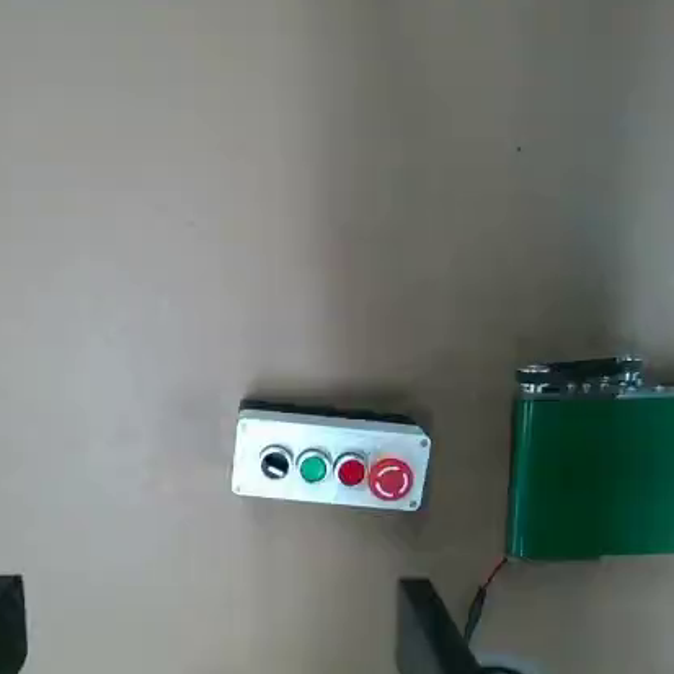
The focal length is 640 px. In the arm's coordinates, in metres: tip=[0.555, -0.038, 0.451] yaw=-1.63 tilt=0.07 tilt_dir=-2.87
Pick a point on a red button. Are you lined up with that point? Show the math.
Red button: at (389, 475)
Where the gripper would land: (237, 343)
Gap right in the picture ≈ 0.129 m
Gap up in the picture ≈ -0.104 m
Picture right, in the arm's axes = (cos(yaw), sin(yaw)) = (cos(-1.63), sin(-1.63)) = (-0.059, -0.998)
Picture up, in the arm's axes = (-sin(yaw), cos(yaw)) = (0.998, -0.059)
Move = gap right * picture right + gap up * picture up = 0.129 * (-0.059, -0.998) + (-0.104) * (0.998, -0.059) = (-0.111, -0.123) m
Goal = tip + move = (0.555, -0.038) + (-0.111, -0.123) = (0.444, -0.161) m
Distance to move = sqrt((-0.111)^2 + (-0.123)^2) = 0.166 m
Lined up (within 0.02 m)? 0.166 >= 0.02, so no
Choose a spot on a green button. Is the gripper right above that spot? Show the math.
Green button: at (314, 467)
Where the gripper would land: (237, 343)
Gap right in the picture ≈ 0.066 m
Gap up in the picture ≈ -0.098 m
Picture right, in the arm's axes = (cos(yaw), sin(yaw)) = (cos(-1.63), sin(-1.63)) = (-0.059, -0.998)
Picture up, in the arm's axes = (-sin(yaw), cos(yaw)) = (0.998, -0.059)
Move = gap right * picture right + gap up * picture up = 0.066 * (-0.059, -0.998) + (-0.098) * (0.998, -0.059) = (-0.102, -0.060) m
Goal = tip + move = (0.555, -0.038) + (-0.102, -0.060) = (0.453, -0.098) m
Distance to move = sqrt((-0.102)^2 + (-0.060)^2) = 0.118 m
Lined up (within 0.02 m)? 0.118 >= 0.02, so no
